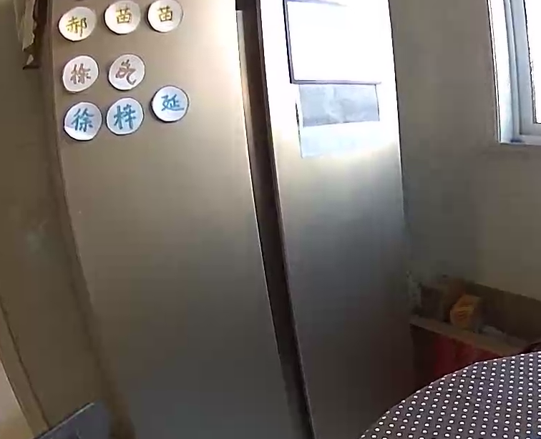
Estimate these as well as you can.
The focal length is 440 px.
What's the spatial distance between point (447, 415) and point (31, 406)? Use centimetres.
Roughly 158.5cm in a straight line.
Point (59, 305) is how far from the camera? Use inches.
Estimated at 57.1in.
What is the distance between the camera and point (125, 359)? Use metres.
Approximately 0.873m.
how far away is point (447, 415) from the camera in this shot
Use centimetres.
Point (447, 415) sits about 39.3cm away.
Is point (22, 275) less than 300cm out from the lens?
Yes
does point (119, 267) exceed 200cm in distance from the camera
No
